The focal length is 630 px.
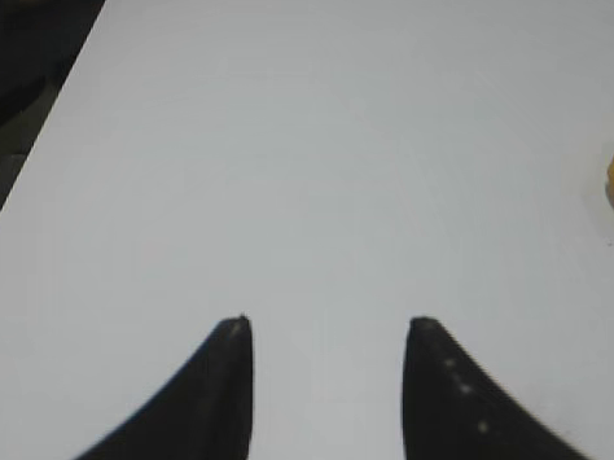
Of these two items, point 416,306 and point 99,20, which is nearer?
point 416,306

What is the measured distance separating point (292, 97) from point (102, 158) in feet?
0.485

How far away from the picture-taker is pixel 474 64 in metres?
0.486

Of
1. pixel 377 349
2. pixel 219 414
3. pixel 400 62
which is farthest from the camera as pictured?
pixel 400 62

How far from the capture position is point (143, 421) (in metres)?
0.084

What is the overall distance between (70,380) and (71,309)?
0.047 meters

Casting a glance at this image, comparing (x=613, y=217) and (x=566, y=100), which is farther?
(x=566, y=100)

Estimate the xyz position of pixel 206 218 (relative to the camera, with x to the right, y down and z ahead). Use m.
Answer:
(-0.067, -0.008, 0.424)

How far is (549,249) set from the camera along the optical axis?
0.383 m

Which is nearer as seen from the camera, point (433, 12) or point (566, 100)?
point (566, 100)

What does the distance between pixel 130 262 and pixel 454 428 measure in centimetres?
35.1

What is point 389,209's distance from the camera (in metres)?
0.413

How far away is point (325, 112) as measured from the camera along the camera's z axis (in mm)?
472

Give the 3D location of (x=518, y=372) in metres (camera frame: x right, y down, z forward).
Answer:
(0.112, 0.075, 0.341)

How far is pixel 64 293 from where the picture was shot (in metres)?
0.401

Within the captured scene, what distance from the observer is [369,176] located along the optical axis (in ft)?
1.413

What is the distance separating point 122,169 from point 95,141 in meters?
0.039

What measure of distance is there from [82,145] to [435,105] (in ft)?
0.871

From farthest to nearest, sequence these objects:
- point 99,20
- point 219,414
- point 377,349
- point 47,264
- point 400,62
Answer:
point 99,20 → point 400,62 → point 47,264 → point 377,349 → point 219,414

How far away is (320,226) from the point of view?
1.348 ft

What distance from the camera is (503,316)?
1.181 ft

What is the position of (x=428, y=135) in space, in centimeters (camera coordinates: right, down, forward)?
(8.6, -6.7, 44.8)

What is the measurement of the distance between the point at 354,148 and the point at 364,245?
0.084 m
